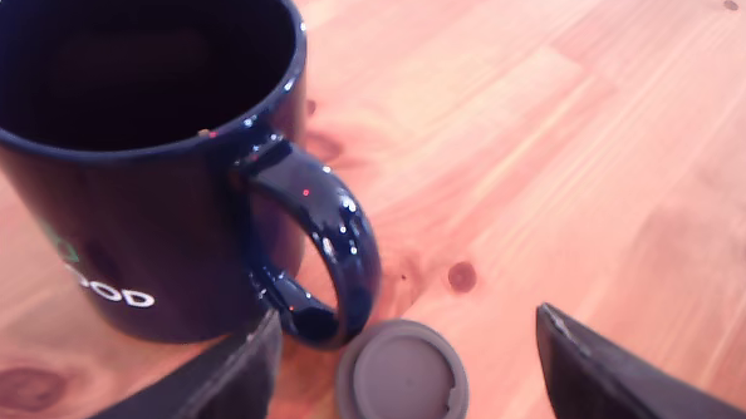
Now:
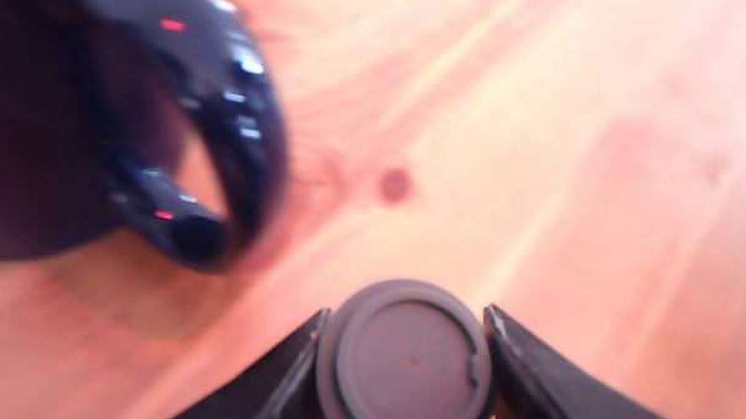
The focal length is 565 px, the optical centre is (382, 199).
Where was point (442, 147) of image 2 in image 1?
[500, 242]
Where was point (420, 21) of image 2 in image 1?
[477, 140]
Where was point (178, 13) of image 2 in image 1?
[308, 183]
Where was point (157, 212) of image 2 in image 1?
[285, 306]
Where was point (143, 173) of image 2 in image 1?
[275, 277]
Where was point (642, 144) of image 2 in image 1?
[681, 231]
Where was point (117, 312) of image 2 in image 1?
hidden
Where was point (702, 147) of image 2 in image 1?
[740, 230]
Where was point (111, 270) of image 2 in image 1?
hidden
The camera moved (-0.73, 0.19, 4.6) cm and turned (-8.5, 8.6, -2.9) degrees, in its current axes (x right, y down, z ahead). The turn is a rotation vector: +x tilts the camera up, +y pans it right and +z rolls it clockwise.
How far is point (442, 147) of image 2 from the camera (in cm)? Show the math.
Match in image 1: (500, 242)
Lens distortion: small
Without the rotation = (500, 242) rotated by (8.5, -8.6, 2.9) degrees = (413, 162)
Parallax in x = 413 - 442 = -29 px
Pixels from centre = 413 - 382 = 31 px
Depth = (focal length * move right - pixels from centre * move ahead) / parallax = (565 * (-0.73) - 31 * 4.6) / (-29) = (-412.45 - 142.6) / (-29) = -555.05 / (-29) = 19.1 cm
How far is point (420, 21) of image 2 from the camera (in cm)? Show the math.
Match in image 1: (477, 140)
Lens distortion: small
Without the rotation = (477, 140) rotated by (8.5, -8.6, 2.9) degrees = (398, 58)
Parallax in y = 58 - 21 = 37 px
Pixels from centre = 58 - 199 = -141 px
Depth = (focal length * move down - pixels from centre * move ahead) / parallax = (565 * 0.19 - (-141) * 4.6) / 37 = (107.35 - (-648.6)) / 37 = 755.95 / 37 = 20.4 cm
